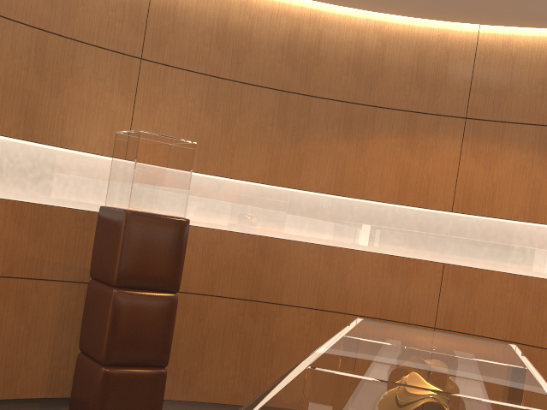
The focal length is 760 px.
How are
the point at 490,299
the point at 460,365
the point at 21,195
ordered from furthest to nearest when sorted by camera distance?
the point at 490,299, the point at 21,195, the point at 460,365

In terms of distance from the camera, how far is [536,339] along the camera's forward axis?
564 cm

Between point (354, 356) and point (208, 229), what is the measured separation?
3.97 meters

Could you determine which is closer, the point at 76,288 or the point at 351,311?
the point at 76,288

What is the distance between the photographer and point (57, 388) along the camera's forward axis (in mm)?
5360

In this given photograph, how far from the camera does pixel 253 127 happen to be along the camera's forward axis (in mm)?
5937

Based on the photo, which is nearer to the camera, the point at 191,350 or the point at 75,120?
the point at 75,120

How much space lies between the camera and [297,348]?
5.98 m

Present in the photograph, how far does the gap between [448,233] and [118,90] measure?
8.95 ft

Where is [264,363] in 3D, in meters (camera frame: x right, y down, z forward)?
(-0.07, 1.25, 5.95)

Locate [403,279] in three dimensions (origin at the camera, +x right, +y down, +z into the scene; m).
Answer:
(1.03, 0.59, 5.97)

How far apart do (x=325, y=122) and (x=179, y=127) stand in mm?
1163

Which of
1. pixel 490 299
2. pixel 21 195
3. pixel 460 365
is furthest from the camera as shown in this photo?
pixel 490 299

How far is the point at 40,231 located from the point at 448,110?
3.21m

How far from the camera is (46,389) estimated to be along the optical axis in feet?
17.4

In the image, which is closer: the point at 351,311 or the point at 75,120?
the point at 75,120

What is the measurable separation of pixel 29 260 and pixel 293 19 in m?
2.71

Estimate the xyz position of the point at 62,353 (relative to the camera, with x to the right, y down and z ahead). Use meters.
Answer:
(-1.50, 1.05, 5.36)

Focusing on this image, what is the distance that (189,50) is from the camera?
226 inches

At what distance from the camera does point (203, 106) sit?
19.1ft

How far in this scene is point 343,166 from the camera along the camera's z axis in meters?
6.04

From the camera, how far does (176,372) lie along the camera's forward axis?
5782mm

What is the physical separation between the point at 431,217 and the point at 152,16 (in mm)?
2611
